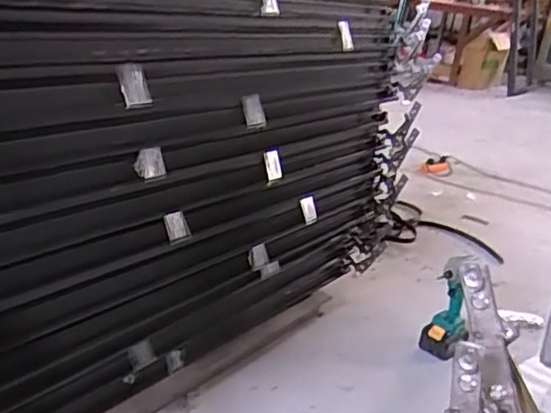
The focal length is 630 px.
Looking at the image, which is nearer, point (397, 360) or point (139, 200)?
point (139, 200)

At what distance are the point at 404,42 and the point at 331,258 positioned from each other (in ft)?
1.962

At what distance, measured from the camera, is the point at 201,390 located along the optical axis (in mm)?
1316

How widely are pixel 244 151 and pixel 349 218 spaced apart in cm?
55.3

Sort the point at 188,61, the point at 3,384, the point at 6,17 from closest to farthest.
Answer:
1. the point at 6,17
2. the point at 3,384
3. the point at 188,61

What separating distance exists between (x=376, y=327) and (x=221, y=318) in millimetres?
540

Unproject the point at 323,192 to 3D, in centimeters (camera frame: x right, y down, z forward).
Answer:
(11.4, -3.4, 150.3)

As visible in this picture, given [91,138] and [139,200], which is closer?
[91,138]

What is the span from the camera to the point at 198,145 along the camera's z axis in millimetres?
1055

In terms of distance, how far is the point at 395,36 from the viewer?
1.667m

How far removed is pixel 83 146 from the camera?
0.857 m

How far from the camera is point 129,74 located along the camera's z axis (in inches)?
34.56

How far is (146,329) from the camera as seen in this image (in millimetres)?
1109

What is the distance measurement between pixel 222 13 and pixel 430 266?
4.541 feet

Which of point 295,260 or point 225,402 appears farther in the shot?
point 295,260

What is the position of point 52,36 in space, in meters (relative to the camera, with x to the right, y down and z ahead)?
(-0.278, -0.212, 0.769)

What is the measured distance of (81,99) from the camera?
83.2 centimetres

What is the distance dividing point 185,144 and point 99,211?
182mm

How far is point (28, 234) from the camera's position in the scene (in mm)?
842

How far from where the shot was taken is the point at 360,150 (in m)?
1.619

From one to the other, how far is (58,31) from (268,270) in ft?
2.494

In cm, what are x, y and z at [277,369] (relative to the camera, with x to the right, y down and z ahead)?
(0.4, 37.5, 144.5)

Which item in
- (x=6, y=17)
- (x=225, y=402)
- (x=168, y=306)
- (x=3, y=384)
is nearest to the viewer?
(x=6, y=17)
